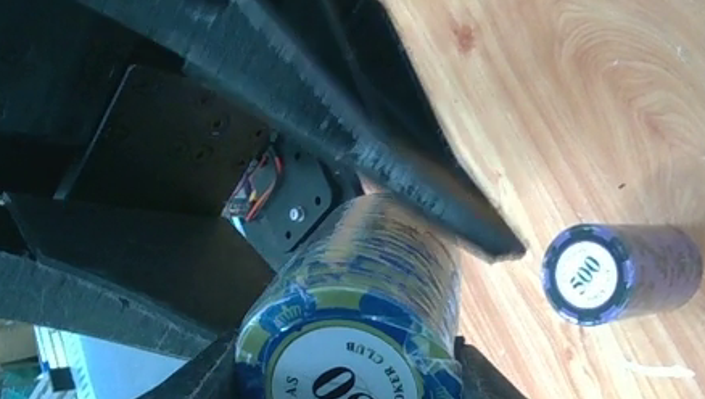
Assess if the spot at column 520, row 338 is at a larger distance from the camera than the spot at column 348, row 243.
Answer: Yep.
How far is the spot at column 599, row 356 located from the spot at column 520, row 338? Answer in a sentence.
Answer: The spot at column 520, row 338 lies at a distance from the spot at column 599, row 356 of about 4.6 cm.
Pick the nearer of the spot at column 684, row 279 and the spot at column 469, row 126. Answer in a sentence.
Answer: From the camera's viewpoint, the closer of the spot at column 684, row 279 and the spot at column 469, row 126 is the spot at column 684, row 279.
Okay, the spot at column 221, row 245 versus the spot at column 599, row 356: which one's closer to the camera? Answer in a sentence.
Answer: Between the spot at column 221, row 245 and the spot at column 599, row 356, the one that comes first in depth is the spot at column 221, row 245.
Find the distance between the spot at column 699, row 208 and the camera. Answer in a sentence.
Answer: From the lens, the spot at column 699, row 208 is about 29.9 cm away.
